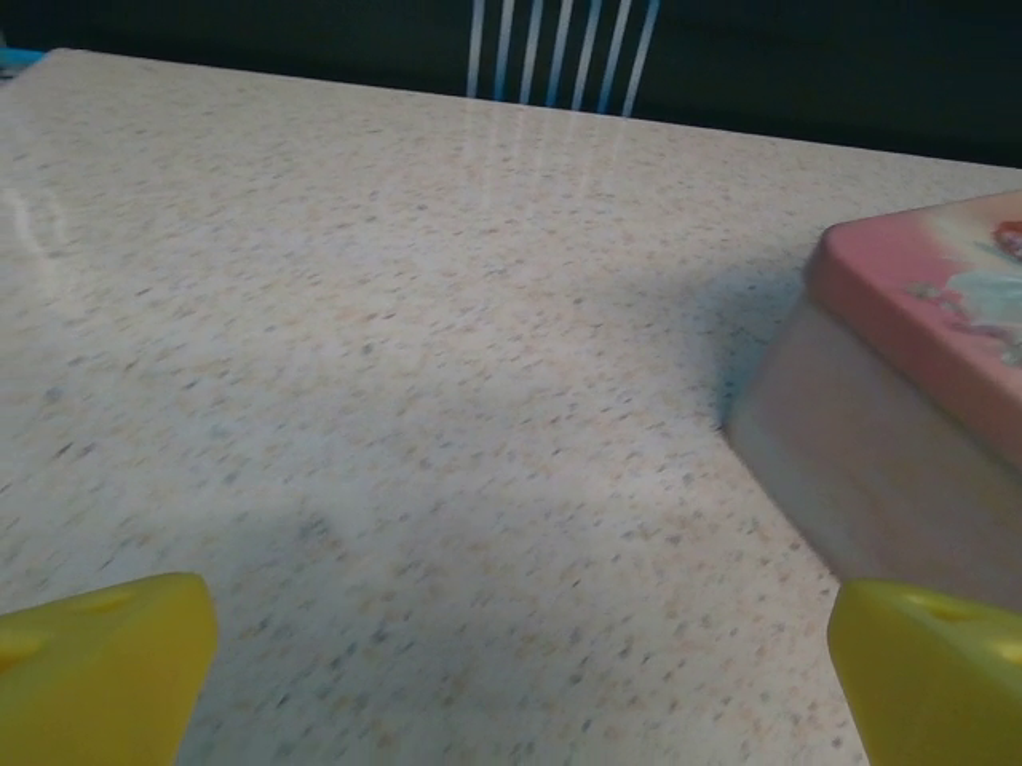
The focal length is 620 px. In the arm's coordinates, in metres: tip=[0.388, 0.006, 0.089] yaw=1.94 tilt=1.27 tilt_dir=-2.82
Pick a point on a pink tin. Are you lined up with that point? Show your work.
Pink tin: pixel (874, 422)
Spot straight below the gripper: (469, 759)
Gap right in the picture: about 0.103 m
Gap up in the picture: about 0.074 m
Picture right, in the arm's axes = (cos(yaw), sin(yaw)) = (cos(1.94), sin(1.94)) = (-0.361, 0.933)
Picture up, in the arm's axes = (-sin(yaw), cos(yaw)) = (-0.933, -0.361)
Move = gap right * picture right + gap up * picture up = 0.103 * (-0.361, 0.933) + 0.074 * (-0.933, -0.361) = (-0.106, 0.069) m
Goal = tip + move = (0.388, 0.006) + (-0.106, 0.069) = (0.282, 0.075) m
Length of the move = sqrt((-0.106)^2 + 0.069^2) = 0.126 m
Lined up (within 0.02 m)? 0.126 >= 0.02, so no
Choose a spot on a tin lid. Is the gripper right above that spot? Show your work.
Tin lid: pixel (923, 283)
Spot straight below the gripper: (469, 759)
Gap right in the picture: about 0.107 m
Gap up in the picture: about 0.095 m
Picture right, in the arm's axes = (cos(yaw), sin(yaw)) = (cos(1.94), sin(1.94)) = (-0.361, 0.933)
Picture up, in the arm's axes = (-sin(yaw), cos(yaw)) = (-0.933, -0.361)
Move = gap right * picture right + gap up * picture up = 0.107 * (-0.361, 0.933) + 0.095 * (-0.933, -0.361) = (-0.127, 0.066) m
Goal = tip + move = (0.388, 0.006) + (-0.127, 0.066) = (0.261, 0.072) m
Length of the move = sqrt((-0.127)^2 + 0.066^2) = 0.143 m
Lined up (within 0.02 m)? 0.143 >= 0.02, so no
